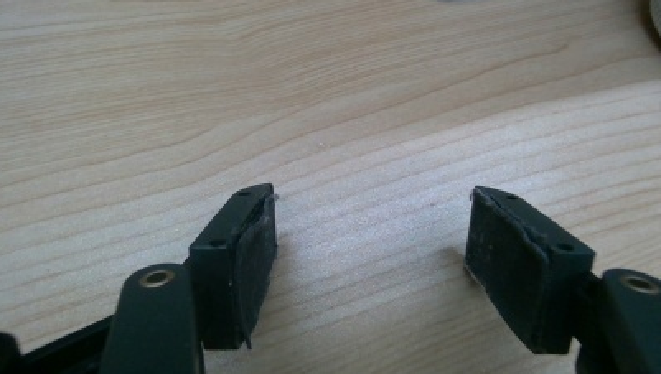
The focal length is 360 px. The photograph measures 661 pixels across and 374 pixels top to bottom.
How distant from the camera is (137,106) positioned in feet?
0.462

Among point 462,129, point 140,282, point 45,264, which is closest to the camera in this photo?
point 140,282

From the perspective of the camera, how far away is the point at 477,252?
0.306 feet

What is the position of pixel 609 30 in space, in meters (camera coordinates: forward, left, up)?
(0.164, -0.130, 0.073)

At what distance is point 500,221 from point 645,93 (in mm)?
121

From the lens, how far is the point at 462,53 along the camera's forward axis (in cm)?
15.6

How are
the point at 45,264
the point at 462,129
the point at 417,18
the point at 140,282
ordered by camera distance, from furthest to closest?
1. the point at 417,18
2. the point at 462,129
3. the point at 45,264
4. the point at 140,282

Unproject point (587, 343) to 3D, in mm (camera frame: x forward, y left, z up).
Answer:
(61, -46, -28)

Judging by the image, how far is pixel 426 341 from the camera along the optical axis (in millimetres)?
96

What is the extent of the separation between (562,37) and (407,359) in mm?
159

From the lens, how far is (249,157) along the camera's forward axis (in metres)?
0.128

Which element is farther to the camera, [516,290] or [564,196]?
[564,196]

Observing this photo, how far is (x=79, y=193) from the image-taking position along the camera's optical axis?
121mm

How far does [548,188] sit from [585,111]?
4.4 centimetres

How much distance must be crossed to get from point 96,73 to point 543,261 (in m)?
0.172

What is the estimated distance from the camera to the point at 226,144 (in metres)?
0.131

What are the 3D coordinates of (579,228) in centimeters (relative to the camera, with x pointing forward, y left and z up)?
(11.3, -8.0, -1.3)

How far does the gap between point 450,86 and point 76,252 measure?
145 mm

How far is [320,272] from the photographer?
4.20 inches

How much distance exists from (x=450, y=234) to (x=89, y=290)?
0.359ft

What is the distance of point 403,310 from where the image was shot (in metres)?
0.101

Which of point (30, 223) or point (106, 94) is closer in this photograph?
point (30, 223)

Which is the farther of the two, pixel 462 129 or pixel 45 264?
pixel 462 129
